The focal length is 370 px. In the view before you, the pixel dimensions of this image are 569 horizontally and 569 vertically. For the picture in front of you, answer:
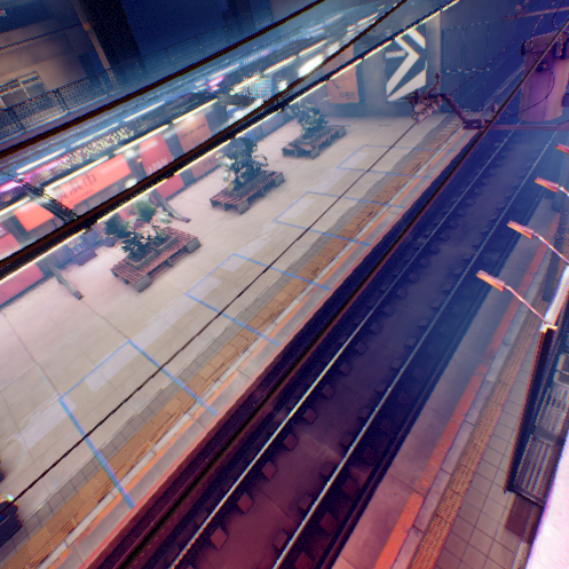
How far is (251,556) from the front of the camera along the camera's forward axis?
9.61 metres

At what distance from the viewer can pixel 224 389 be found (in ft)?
38.9

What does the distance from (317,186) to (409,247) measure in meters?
6.46

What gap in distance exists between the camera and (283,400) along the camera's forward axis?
12.8 meters

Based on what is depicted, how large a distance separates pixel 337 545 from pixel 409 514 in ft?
6.48

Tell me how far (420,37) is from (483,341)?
18.9 meters

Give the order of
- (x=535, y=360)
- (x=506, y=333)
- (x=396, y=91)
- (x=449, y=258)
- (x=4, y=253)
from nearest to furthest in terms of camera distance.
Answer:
(x=535, y=360) < (x=506, y=333) < (x=449, y=258) < (x=4, y=253) < (x=396, y=91)

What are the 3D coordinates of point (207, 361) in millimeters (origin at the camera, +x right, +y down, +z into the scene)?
(-2718, 2627, 12875)

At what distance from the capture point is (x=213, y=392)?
11.9 m

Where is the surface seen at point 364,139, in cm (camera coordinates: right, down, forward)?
(522, -966, 2391)

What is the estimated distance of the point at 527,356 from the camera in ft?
34.6

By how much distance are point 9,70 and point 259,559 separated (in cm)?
4189

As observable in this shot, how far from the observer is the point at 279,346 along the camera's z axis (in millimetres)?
12670

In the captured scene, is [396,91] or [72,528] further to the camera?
[396,91]

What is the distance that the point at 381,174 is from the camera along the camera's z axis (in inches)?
779

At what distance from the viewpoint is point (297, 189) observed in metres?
20.9

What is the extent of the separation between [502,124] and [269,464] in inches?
946

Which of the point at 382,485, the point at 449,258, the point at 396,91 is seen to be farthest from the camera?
the point at 396,91

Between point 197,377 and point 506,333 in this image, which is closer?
point 506,333

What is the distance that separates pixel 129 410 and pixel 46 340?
22.5 ft

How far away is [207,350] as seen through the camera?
13228 mm

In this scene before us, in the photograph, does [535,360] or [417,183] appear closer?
[535,360]

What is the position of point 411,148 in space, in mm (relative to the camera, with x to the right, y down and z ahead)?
(7308, -7977, 21290)
